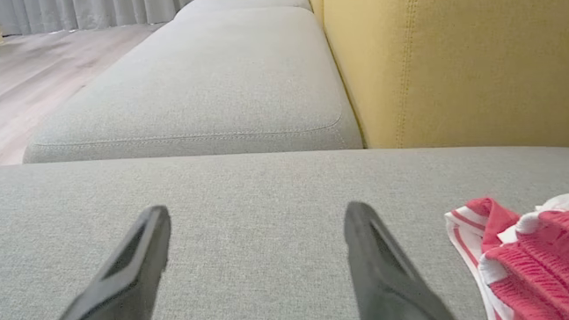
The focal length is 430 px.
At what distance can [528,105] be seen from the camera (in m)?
0.568

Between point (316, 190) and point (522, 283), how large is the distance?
0.617 feet

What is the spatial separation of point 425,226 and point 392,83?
11.97 inches

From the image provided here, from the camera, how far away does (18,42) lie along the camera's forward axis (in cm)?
348.7

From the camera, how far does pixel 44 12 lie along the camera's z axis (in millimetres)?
3724

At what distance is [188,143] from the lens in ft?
2.137

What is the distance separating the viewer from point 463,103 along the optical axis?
57.2 centimetres

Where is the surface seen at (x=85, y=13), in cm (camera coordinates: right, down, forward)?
(-174.6, -128.8, 373.6)

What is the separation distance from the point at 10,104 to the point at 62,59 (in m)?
0.877

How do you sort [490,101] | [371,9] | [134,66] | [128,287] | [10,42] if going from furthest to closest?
[10,42] → [134,66] → [371,9] → [490,101] → [128,287]

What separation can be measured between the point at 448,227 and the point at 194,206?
0.680ft

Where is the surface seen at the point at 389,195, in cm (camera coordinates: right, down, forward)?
(9.2, 3.2, 39.0)

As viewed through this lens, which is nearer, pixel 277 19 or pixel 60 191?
pixel 60 191

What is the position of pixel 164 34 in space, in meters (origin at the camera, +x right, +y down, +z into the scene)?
(-0.341, -0.356, 1.228)

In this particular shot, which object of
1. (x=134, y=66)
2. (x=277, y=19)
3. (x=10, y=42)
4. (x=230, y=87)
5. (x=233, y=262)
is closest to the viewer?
(x=233, y=262)

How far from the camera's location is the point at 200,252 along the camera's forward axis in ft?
1.052

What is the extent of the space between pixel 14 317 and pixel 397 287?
28.8 centimetres

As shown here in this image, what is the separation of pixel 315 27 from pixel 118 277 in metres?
1.276

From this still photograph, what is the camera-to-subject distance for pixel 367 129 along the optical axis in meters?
0.721

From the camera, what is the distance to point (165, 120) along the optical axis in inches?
26.62

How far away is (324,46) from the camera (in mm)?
1103

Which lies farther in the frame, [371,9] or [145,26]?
[145,26]

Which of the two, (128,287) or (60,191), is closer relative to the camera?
(128,287)
